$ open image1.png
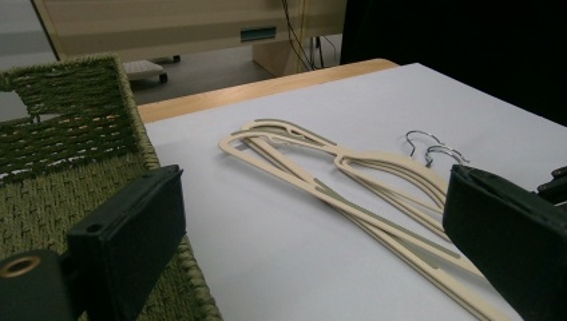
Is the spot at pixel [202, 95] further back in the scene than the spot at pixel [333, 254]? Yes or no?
yes

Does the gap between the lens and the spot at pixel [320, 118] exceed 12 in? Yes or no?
yes

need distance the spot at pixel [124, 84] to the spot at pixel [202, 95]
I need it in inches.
They're about 11.4 in apart.

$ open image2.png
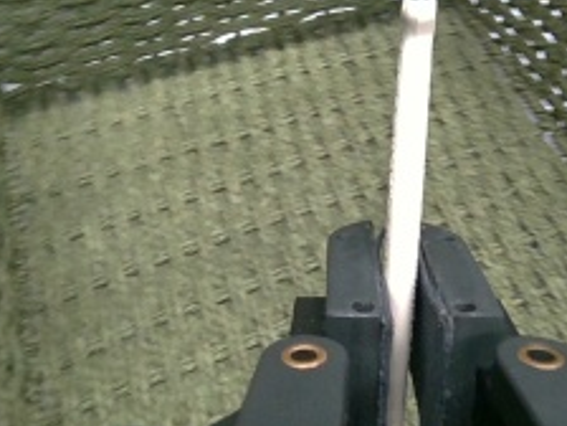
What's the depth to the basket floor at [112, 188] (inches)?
Roughly 10.1 in.

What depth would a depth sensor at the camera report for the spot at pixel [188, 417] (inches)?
It's roughly 7.9 in from the lens.

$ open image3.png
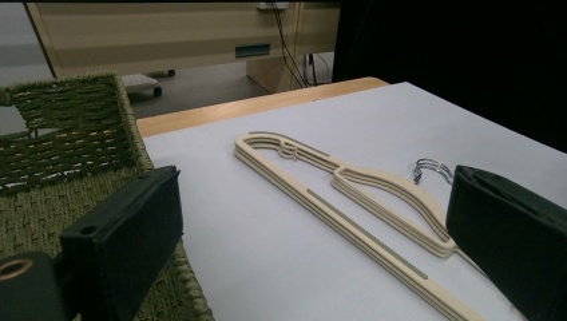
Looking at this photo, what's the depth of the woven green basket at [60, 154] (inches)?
Looks like 12.5 in.

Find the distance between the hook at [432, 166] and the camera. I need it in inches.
Approximately 16.9 in.

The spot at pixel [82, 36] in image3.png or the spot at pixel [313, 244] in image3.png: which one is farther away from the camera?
I'd go with the spot at pixel [82, 36] in image3.png.

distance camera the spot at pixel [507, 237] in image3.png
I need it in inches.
Looks like 2.7 in.

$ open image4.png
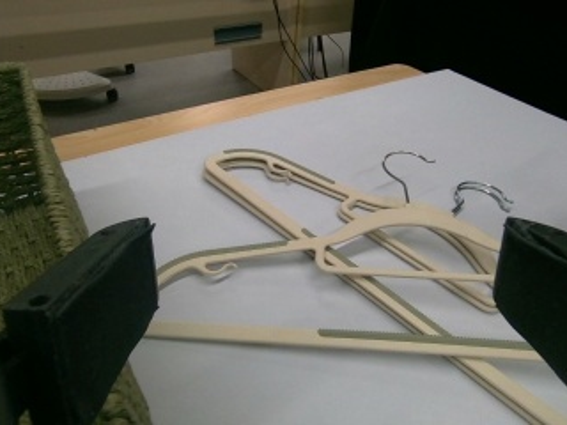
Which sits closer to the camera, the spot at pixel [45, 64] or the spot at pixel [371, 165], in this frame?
Looks like the spot at pixel [371, 165].

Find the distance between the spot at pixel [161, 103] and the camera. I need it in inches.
That's 71.3 in.

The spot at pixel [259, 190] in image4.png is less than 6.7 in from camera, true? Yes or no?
no

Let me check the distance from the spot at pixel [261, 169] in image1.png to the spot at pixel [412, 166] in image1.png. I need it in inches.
Roughly 7.5 in in a straight line.

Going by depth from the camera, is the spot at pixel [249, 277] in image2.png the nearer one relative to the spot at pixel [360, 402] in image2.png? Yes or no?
no

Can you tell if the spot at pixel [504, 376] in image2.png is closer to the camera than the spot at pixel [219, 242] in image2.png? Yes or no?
yes

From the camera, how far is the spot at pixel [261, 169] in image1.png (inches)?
The depth is 13.8 in.

